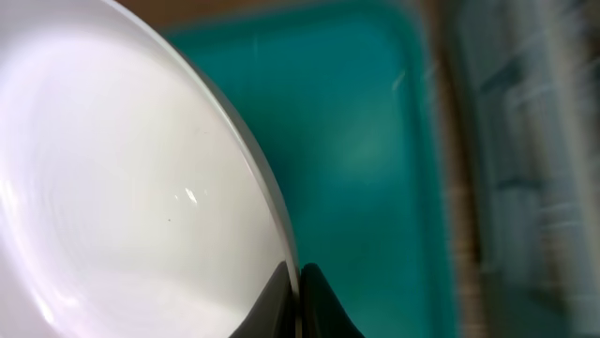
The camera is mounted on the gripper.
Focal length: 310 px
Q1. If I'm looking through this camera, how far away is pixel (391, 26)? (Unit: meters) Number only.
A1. 0.21

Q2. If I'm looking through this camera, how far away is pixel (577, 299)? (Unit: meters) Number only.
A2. 0.18

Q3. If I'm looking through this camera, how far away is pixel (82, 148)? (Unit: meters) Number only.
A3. 0.12

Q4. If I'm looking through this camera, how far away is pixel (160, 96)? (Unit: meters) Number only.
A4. 0.10

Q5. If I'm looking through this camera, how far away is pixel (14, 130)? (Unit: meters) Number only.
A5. 0.12

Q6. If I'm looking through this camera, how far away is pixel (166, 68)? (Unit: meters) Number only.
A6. 0.10

